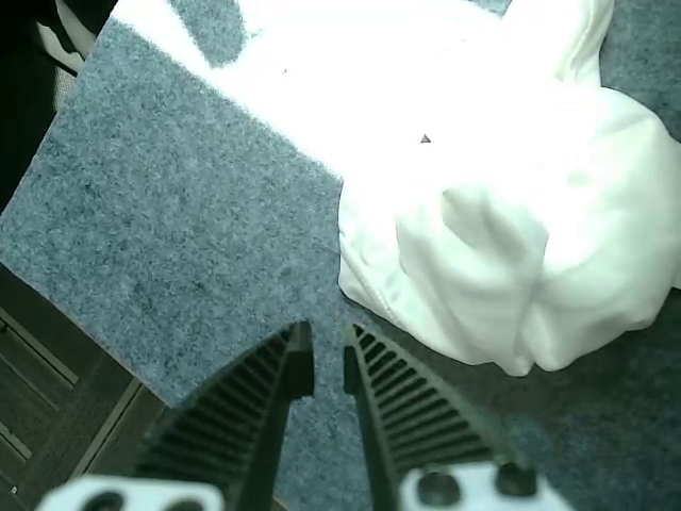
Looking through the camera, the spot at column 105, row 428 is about 1.123m away.
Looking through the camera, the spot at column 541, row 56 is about 0.240m away.
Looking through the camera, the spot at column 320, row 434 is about 0.290m away.
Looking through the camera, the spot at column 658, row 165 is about 0.203m away.
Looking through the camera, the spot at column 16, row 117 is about 0.717m away.
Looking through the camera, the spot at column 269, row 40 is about 0.299m away.
